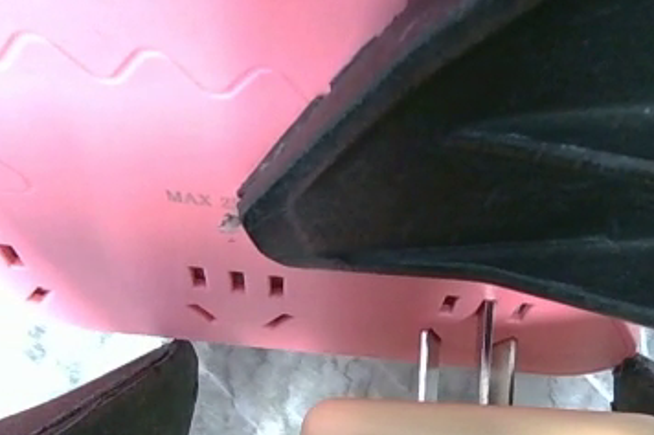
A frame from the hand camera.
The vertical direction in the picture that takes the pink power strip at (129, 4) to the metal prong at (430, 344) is down.
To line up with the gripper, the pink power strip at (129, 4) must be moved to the right in this image.
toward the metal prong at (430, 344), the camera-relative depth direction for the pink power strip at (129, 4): farther
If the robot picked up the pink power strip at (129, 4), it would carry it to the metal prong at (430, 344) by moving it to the right in the frame.
